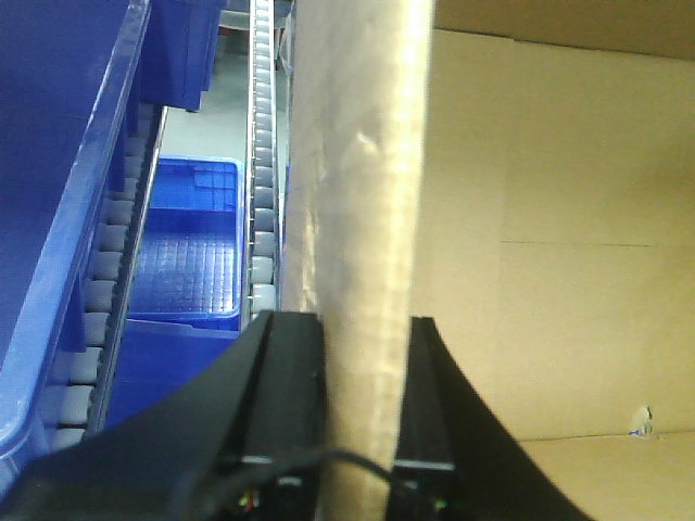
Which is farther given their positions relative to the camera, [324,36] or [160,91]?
[160,91]

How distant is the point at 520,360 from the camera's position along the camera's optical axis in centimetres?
34.9

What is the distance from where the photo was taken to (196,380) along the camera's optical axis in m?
0.088

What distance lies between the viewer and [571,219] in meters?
0.352

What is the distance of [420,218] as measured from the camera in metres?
0.329

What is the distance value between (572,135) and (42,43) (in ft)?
1.791

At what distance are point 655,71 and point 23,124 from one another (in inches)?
23.41

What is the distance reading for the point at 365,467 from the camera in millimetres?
78

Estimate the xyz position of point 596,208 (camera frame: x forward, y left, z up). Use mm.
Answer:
(356, -173, 18)

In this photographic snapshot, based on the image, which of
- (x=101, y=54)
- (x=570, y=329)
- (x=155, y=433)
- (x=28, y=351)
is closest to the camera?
(x=155, y=433)

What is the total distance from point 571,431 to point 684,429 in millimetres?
88

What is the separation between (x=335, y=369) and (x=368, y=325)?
13mm

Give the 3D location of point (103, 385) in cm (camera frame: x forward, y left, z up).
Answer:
(46.4, 19.8, -12.9)

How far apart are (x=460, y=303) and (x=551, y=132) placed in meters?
0.123

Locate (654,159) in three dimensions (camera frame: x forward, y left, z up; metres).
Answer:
(0.359, -0.213, 0.052)

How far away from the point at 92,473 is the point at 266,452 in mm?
24

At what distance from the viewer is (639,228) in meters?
0.363

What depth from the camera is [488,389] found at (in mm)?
343

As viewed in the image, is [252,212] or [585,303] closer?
[585,303]

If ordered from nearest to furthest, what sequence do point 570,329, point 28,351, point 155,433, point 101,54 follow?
point 155,433
point 28,351
point 570,329
point 101,54

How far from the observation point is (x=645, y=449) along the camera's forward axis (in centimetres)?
35.3

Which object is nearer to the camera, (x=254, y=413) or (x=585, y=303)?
(x=254, y=413)

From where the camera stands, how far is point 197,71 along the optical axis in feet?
2.132
